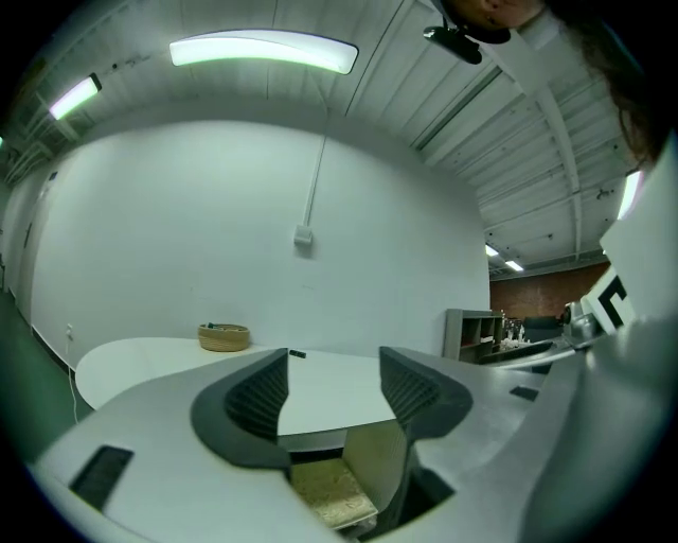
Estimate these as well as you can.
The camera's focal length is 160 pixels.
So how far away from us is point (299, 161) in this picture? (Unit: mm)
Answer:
884 mm.
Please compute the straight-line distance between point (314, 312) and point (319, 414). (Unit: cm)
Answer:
51.9 cm.
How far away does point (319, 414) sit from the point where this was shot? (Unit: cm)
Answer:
28.4 cm.
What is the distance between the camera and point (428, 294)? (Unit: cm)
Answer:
105.0 cm.
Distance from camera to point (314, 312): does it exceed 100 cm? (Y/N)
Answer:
N.
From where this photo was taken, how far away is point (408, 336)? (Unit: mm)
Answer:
943 mm.
